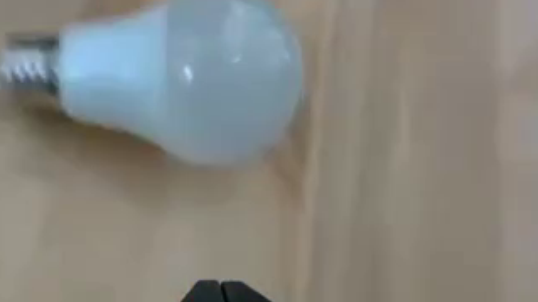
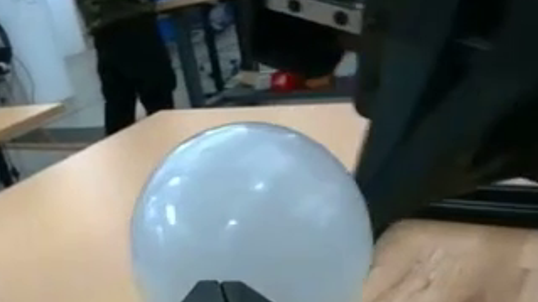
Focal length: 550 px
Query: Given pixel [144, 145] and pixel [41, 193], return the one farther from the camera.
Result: pixel [144, 145]
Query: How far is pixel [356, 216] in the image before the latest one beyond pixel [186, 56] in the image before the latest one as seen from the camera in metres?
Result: 0.058 m
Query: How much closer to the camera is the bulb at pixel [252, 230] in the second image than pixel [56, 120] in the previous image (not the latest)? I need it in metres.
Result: 0.070 m
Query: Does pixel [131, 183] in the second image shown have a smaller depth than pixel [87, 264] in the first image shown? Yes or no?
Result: no
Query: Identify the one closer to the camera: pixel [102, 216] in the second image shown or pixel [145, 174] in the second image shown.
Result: pixel [102, 216] in the second image shown
